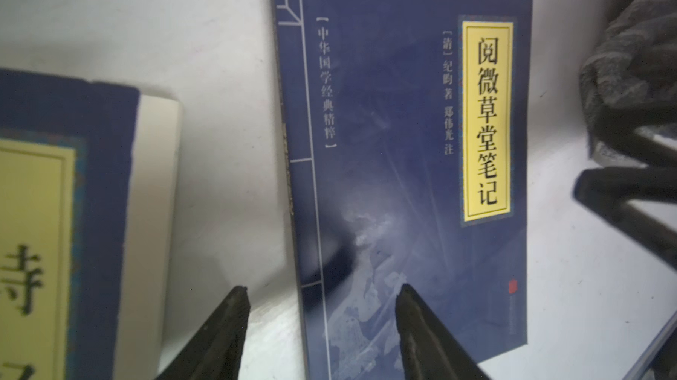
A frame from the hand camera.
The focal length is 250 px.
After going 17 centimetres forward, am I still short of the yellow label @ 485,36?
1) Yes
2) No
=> 2
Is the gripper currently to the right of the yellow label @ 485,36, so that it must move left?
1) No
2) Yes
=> 1
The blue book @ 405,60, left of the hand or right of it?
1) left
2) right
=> 2
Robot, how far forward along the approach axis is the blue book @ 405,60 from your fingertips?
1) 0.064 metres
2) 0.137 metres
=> 1
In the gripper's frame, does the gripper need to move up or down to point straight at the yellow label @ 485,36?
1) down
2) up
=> 2
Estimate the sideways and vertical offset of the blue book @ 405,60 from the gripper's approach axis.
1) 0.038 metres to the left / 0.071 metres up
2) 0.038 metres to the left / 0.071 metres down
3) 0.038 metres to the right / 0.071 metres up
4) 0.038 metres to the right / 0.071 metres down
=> 3
